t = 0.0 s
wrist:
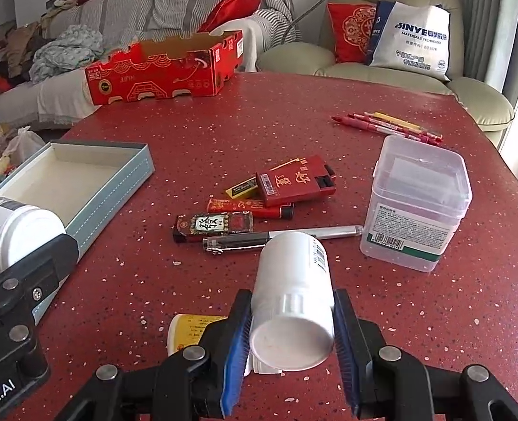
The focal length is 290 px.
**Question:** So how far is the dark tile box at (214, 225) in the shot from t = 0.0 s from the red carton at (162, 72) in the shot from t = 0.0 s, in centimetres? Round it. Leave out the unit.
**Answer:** 39

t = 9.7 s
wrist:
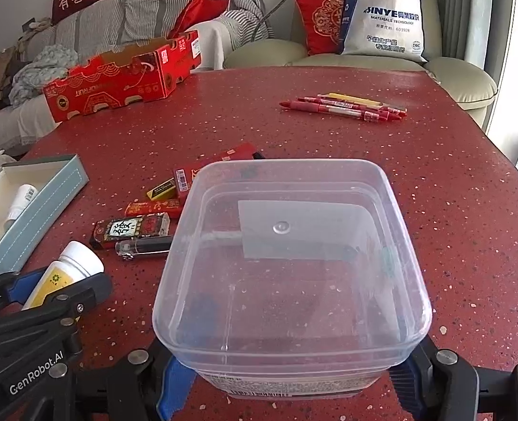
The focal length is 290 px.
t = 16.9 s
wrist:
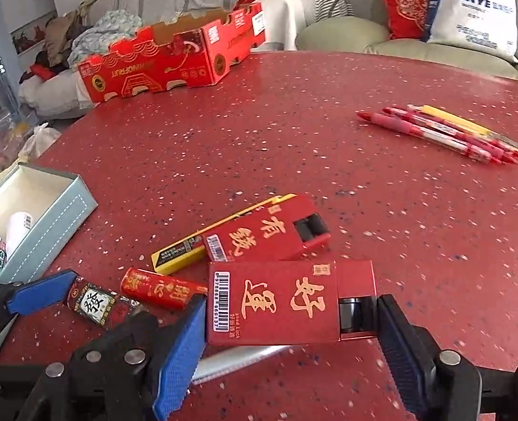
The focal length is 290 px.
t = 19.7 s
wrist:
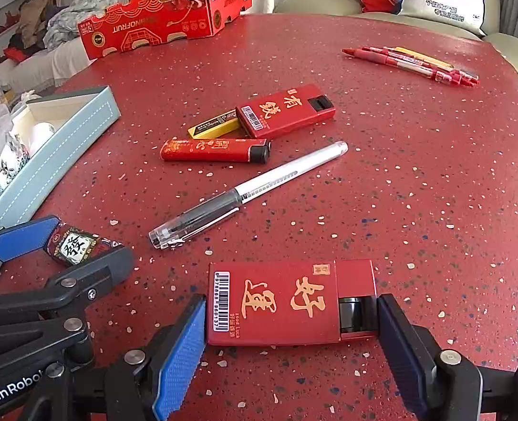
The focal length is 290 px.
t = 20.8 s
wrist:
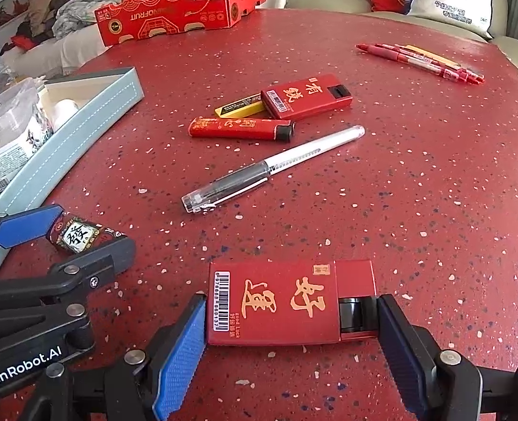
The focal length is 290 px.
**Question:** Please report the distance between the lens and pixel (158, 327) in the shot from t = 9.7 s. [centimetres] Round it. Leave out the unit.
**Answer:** 7

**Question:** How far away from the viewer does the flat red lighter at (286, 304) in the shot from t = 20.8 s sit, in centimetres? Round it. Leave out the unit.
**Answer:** 11

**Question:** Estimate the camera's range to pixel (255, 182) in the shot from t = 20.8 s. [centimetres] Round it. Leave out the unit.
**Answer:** 17

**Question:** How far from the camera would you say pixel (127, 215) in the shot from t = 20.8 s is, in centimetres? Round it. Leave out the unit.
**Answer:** 17

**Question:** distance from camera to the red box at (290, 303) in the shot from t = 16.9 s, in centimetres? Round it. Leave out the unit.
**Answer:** 11

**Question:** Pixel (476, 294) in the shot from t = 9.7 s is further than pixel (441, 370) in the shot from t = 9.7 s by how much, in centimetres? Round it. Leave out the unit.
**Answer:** 8

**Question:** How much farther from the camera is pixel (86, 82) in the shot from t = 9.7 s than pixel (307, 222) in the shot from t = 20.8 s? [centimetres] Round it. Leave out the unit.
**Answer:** 30

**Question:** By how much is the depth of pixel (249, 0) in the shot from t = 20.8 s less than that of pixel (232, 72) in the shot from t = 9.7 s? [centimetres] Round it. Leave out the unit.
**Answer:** 9

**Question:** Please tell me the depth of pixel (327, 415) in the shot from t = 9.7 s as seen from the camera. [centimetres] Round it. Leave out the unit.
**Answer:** 11

